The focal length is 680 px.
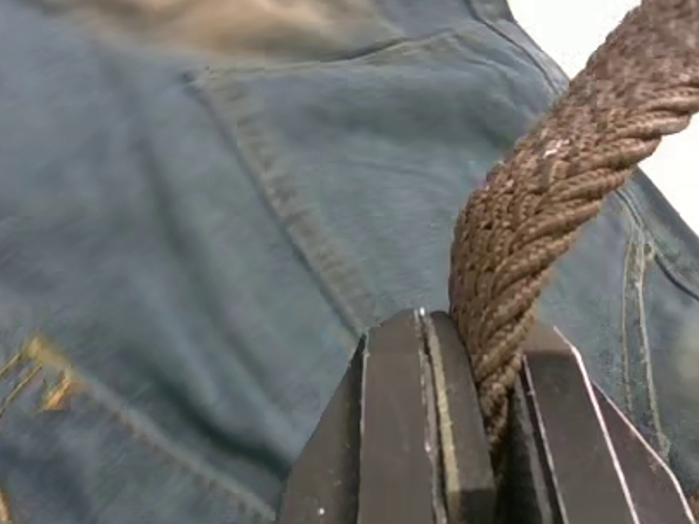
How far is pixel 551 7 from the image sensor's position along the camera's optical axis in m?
0.373

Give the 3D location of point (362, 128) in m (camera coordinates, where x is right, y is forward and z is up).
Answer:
(0.005, 0.260, 0.050)

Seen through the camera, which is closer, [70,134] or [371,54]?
[70,134]

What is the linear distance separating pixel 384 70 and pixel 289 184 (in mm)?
80

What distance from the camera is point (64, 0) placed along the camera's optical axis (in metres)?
0.254

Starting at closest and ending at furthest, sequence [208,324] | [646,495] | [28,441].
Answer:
[646,495] < [28,441] < [208,324]

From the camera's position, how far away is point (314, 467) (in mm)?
64

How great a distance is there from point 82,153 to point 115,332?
0.063m

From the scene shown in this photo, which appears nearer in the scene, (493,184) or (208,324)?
(493,184)

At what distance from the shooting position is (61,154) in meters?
0.212

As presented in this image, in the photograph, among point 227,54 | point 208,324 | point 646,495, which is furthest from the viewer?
point 227,54

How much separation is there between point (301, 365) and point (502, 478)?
132mm

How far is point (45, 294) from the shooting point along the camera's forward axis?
0.183 metres

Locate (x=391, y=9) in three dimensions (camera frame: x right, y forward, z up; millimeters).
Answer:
(19, 311, 113)

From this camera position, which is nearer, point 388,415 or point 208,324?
point 388,415

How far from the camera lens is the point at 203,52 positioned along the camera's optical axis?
0.260m

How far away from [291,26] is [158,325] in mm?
150

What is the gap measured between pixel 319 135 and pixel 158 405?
0.385 feet

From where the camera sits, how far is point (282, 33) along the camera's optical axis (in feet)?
0.919

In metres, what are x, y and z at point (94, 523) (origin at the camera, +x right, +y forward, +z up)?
(-0.056, 0.153, -0.058)

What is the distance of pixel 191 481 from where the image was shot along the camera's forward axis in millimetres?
164

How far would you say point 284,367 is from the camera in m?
0.192
